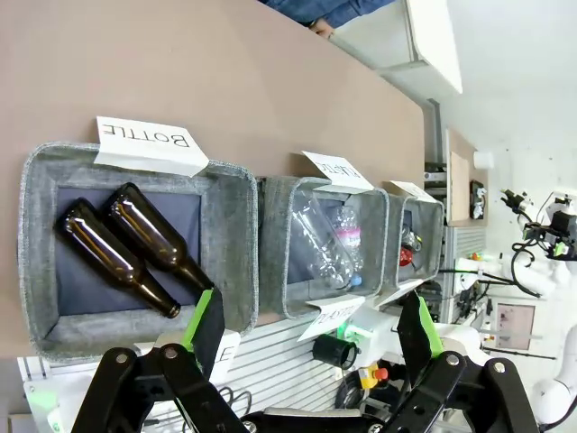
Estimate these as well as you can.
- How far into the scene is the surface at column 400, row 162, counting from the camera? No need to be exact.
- Approximately 88 centimetres.
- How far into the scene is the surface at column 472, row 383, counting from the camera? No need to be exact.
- Approximately 9 centimetres.
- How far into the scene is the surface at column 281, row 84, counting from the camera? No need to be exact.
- Approximately 56 centimetres.
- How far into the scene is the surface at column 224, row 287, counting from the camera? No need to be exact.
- Approximately 46 centimetres.
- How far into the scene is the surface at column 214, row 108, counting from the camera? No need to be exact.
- Approximately 48 centimetres.
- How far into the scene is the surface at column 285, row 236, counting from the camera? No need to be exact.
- Approximately 49 centimetres.
